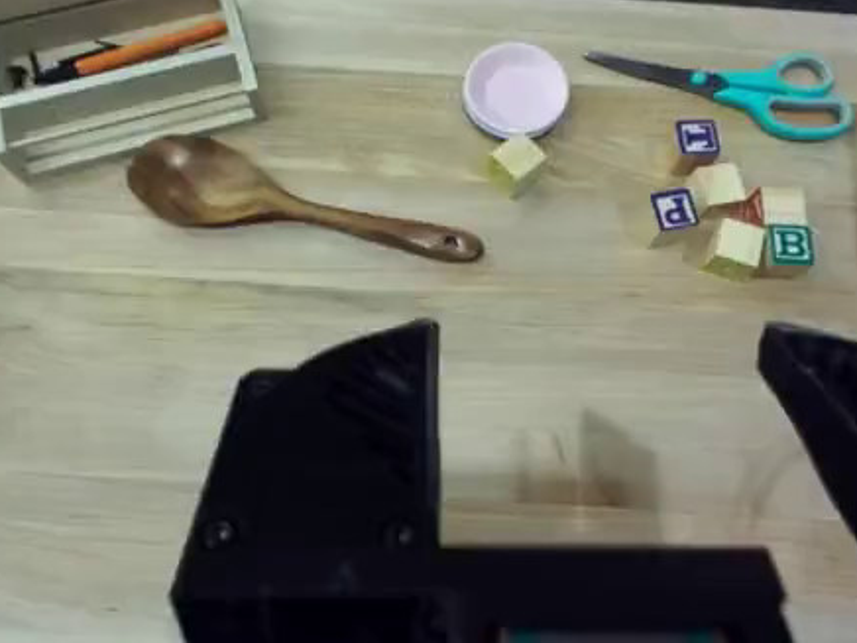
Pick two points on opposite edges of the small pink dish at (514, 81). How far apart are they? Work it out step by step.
Physical size ≈ 8.0 cm
Opposite edges: (464, 89), (569, 89)
Size in pixels = 569 - 464 = 105 px
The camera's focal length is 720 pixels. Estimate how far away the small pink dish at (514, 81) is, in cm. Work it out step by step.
Depth = focal length · physical size / size in pixels = 720 · 8.0 / 105 = 54.9 cm
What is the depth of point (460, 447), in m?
0.474
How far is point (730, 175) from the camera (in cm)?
51.3
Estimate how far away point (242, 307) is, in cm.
50.1
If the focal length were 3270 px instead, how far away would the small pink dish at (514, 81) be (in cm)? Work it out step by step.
Depth = focal length · physical size / size in pixels = 3270 · 8.0 / 105 = 249.1 cm
